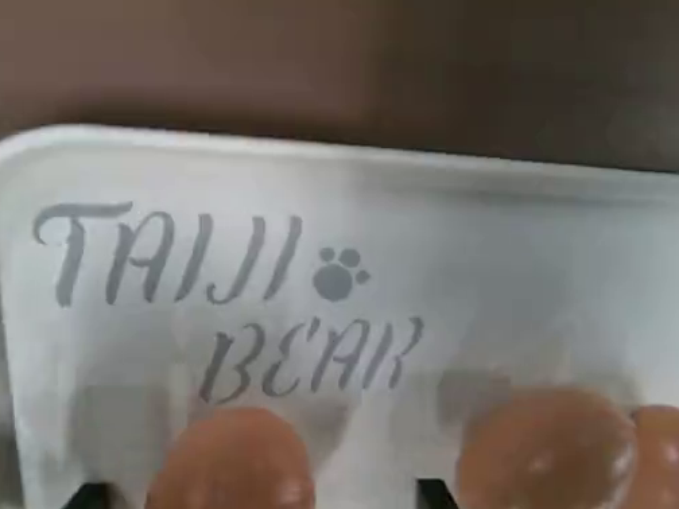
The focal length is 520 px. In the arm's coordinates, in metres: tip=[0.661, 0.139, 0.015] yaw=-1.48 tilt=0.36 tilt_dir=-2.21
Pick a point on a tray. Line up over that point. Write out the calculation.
Tray: at (125, 282)
Going straight down, the gripper lands at: (268, 483)
Gap right in the image ~ -0.033 m
Gap up in the image ~ 0.065 m
Image right, in the arm's axes = (cos(yaw), sin(yaw)) = (cos(-1.48), sin(-1.48)) = (0.091, -0.996)
Image up, in the arm's axes = (-sin(yaw), cos(yaw)) = (0.996, 0.091)
Move = gap right * image right + gap up * image up = -0.033 * (0.091, -0.996) + 0.065 * (0.996, 0.091) = (0.062, 0.039) m
Target = tip + move = (0.661, 0.139) + (0.062, 0.039) = (0.723, 0.178) m
Distance to move = sqrt(0.062**2 + 0.039**2) = 0.073 m
Lined up already (within 0.02 m)? 0.073 >= 0.02, so no
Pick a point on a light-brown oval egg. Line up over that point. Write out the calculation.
Light-brown oval egg: at (674, 506)
Going straight down, the gripper lands at: (268, 483)
Gap right in the image ~ 0.133 m
Gap up in the image ~ -0.021 m
Image right, in the arm's axes = (cos(yaw), sin(yaw)) = (cos(-1.48), sin(-1.48)) = (0.091, -0.996)
Image up, in the arm's axes = (-sin(yaw), cos(yaw)) = (0.996, 0.091)
Move = gap right * image right + gap up * image up = 0.133 * (0.091, -0.996) + (-0.021) * (0.996, 0.091) = (-0.009, -0.134) m
Target = tip + move = (0.661, 0.139) + (-0.009, -0.134) = (0.652, 0.005) m
Distance to move = sqrt((-0.009)**2 + (-0.134)**2) = 0.134 m
Lined up already (within 0.02 m)? 0.134 >= 0.02, so no
